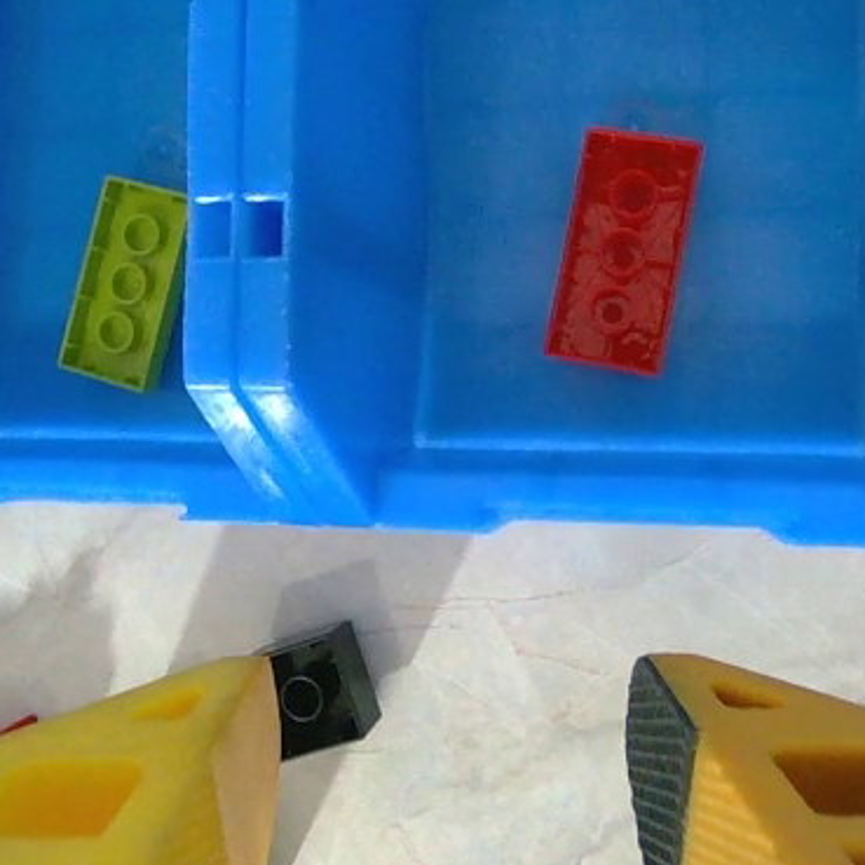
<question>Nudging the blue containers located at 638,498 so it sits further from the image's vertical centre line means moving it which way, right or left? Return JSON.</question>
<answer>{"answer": "right"}</answer>
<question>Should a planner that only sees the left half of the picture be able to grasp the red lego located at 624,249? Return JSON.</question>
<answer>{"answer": "no"}</answer>
